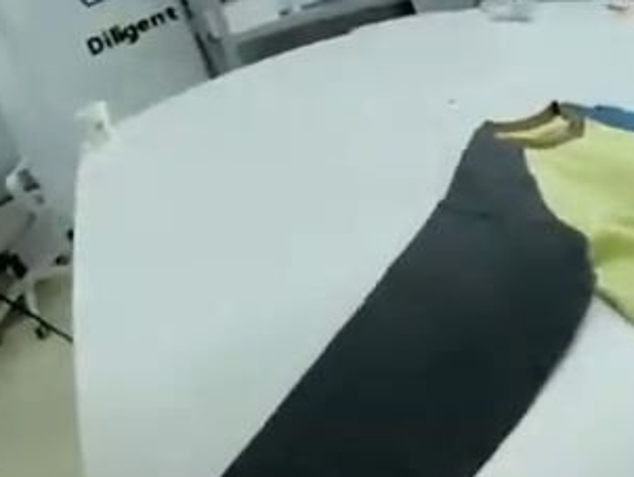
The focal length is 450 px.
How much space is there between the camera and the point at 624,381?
0.192 metres

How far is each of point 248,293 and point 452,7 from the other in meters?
2.383

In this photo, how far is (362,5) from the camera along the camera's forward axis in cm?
215.6

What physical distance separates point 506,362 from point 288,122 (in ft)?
1.467

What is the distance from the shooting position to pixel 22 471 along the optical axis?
3.487ft

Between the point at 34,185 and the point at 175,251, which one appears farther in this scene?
the point at 34,185

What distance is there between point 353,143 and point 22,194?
1589 mm

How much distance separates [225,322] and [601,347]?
24.2 centimetres

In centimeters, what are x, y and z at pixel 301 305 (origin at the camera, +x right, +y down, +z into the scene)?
(-1.0, 4.4, 29.2)

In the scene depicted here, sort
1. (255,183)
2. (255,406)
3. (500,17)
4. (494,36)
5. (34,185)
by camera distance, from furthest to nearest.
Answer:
(34,185)
(500,17)
(494,36)
(255,183)
(255,406)

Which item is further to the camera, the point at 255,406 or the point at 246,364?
the point at 246,364

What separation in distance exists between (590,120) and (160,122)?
2.257 feet

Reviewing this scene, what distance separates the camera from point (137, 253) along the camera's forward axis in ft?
1.328

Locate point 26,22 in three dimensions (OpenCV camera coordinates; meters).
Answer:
(-1.505, -1.300, 1.870)

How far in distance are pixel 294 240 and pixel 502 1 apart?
42.18 inches

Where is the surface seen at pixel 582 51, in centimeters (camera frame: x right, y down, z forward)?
(50.3, -37.9, 68.6)

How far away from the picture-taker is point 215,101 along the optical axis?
78.9cm

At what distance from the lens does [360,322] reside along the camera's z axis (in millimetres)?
265

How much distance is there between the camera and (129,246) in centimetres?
41.8

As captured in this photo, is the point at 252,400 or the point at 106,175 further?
the point at 106,175

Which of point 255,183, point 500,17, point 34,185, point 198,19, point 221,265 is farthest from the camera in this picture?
point 198,19

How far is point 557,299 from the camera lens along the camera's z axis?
23.5 cm

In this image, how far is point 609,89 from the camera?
0.518 metres
